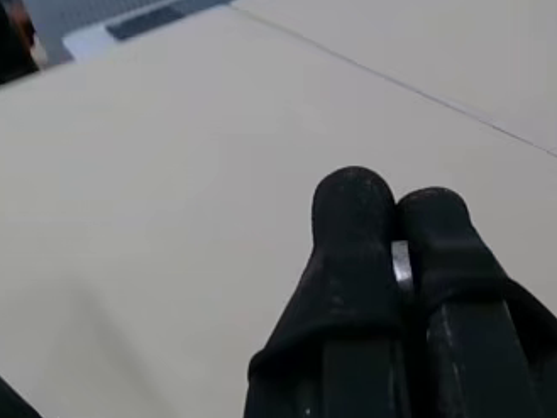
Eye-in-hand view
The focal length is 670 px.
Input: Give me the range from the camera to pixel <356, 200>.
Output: Approximately 9 centimeters.
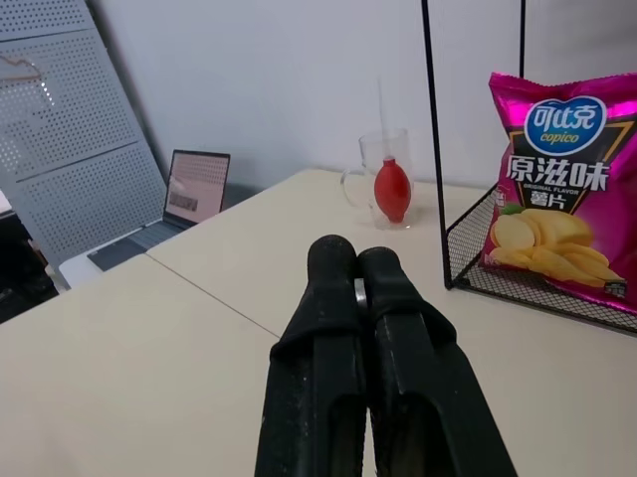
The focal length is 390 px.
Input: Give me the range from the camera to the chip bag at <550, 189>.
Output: Approximately 31 centimeters.
